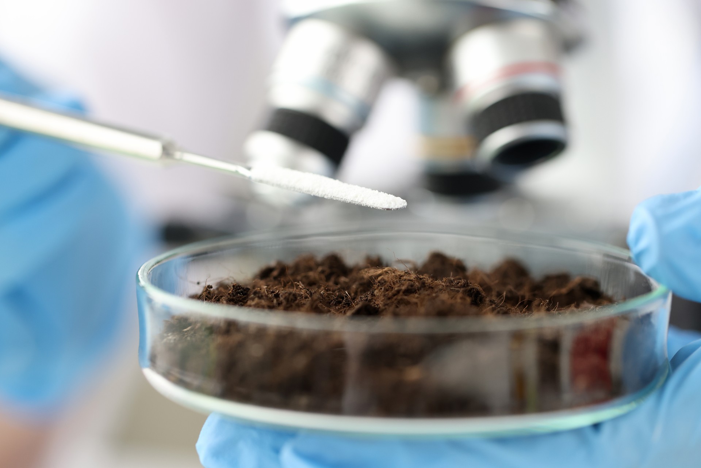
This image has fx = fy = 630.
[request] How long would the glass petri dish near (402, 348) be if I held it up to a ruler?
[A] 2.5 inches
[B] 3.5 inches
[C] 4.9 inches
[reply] B
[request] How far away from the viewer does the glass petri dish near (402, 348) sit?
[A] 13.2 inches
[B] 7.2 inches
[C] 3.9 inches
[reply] C
